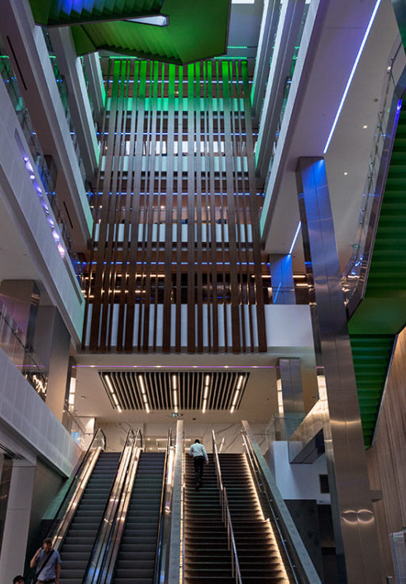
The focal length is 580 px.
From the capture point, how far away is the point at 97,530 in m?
12.0

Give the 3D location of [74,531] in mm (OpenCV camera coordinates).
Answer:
(-2638, 4932, 11968)

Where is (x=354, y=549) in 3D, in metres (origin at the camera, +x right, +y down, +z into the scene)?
(2.76, 4.71, 10.77)

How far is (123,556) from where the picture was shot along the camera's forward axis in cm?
1040

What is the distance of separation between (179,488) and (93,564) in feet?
8.36

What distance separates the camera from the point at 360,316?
41.6 ft

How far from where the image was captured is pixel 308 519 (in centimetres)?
1603

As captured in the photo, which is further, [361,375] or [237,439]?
[237,439]

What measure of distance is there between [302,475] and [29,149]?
36.5ft

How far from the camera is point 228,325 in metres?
18.7

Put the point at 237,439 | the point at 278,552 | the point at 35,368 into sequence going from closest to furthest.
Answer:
1. the point at 278,552
2. the point at 35,368
3. the point at 237,439

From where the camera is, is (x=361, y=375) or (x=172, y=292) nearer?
(x=361, y=375)

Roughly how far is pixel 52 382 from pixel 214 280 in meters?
6.74

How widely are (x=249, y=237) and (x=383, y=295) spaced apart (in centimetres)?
906

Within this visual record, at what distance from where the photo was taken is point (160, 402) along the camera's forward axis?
2319 cm

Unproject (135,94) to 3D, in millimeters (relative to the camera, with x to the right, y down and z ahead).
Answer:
(-2691, -7836, 23022)

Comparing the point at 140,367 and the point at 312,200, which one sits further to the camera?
the point at 140,367

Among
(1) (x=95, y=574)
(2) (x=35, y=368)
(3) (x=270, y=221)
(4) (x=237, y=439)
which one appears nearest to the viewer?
(1) (x=95, y=574)

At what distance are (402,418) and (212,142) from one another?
12701 millimetres

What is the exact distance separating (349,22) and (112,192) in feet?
37.7

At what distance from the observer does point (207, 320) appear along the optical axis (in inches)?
737

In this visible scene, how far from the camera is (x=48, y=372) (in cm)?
1463

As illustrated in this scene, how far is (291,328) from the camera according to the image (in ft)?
61.2
